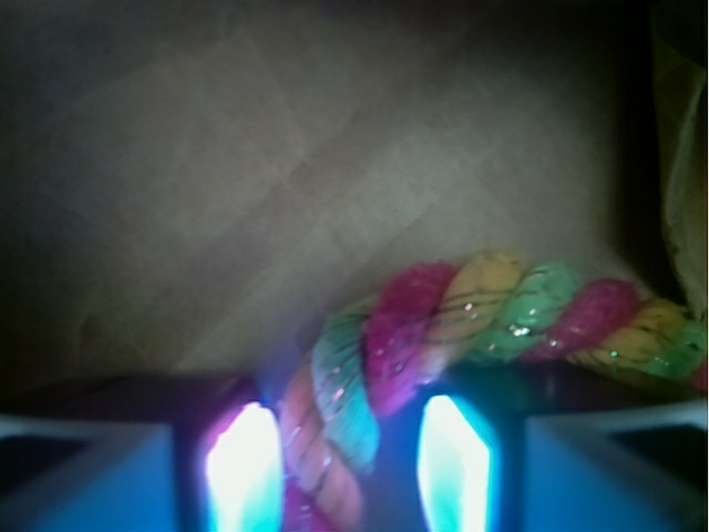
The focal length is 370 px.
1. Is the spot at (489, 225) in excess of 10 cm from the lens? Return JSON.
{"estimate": false}
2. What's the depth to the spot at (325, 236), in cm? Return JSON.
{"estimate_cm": 6.5}
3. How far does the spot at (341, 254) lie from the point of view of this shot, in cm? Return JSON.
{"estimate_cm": 6.6}
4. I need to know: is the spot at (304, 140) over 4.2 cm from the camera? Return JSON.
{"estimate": true}
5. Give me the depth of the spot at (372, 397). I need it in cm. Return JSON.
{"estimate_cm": 6.5}
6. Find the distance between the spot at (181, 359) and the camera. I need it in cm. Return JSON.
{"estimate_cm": 6.3}
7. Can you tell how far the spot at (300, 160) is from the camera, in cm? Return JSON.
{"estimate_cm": 6.4}
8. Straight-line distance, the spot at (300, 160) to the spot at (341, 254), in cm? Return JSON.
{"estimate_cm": 1.8}
